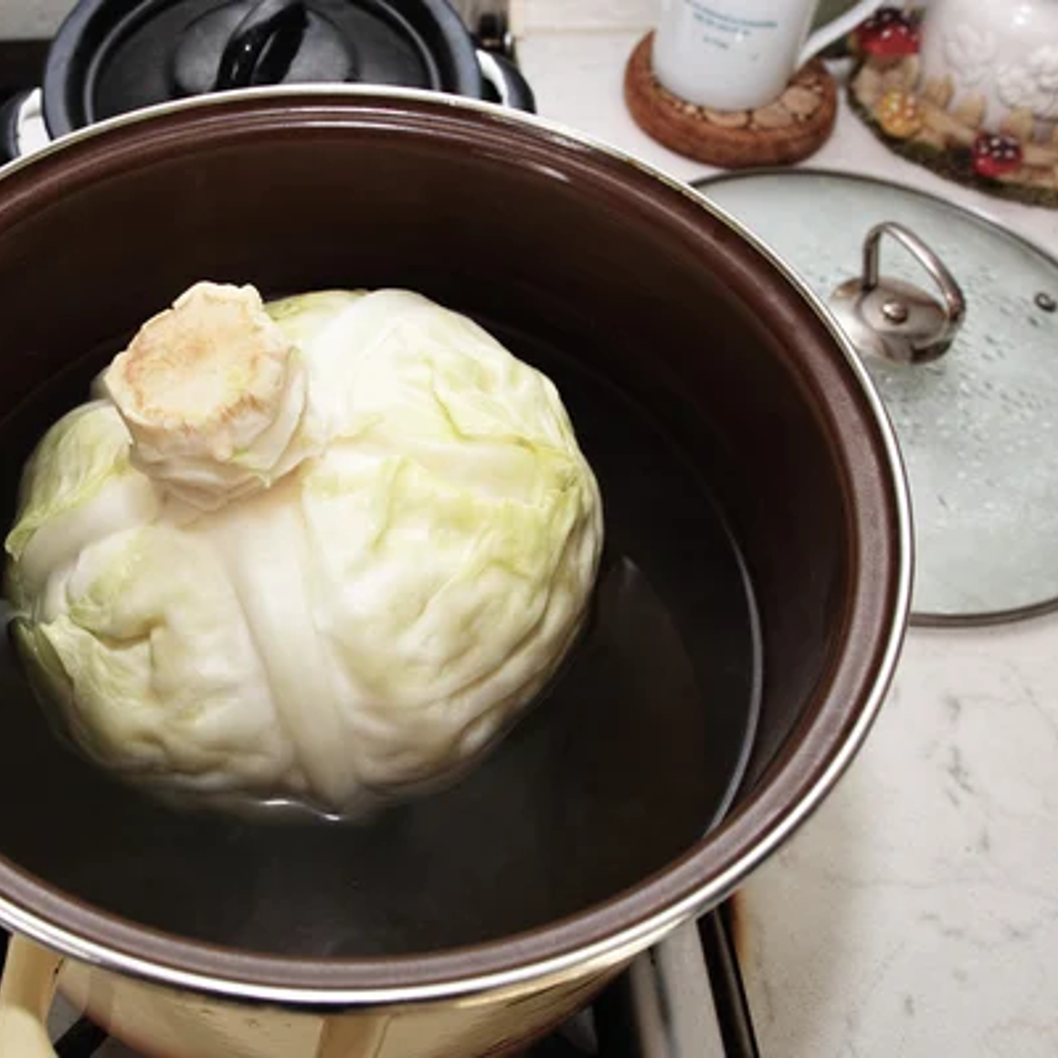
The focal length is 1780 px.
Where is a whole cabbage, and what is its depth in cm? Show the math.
Location: (302, 548)
Endpoints: (17, 628), (588, 474)
Size in the image = √((588 − 17)² + (628 − 474)²) = 591 px
Real size ≈ 18.0 cm
Distance = focal length × real size ÷ size in the image = 1780 × 18.0 ÷ 591 = 54.2 cm
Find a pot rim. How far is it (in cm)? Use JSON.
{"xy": [318, 974], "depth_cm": 41.5}
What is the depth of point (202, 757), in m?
0.547
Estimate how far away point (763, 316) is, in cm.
51.4
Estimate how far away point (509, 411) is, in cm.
57.3
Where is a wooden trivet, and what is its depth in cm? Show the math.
Location: (733, 128)
Endpoints: (628, 107), (834, 125)
Size in the image = √((834 − 628)² + (125 − 107)²) = 207 px
Real size ≈ 9.2 cm
Distance = focal length × real size ÷ size in the image = 1780 × 9.2 ÷ 207 = 79.1 cm
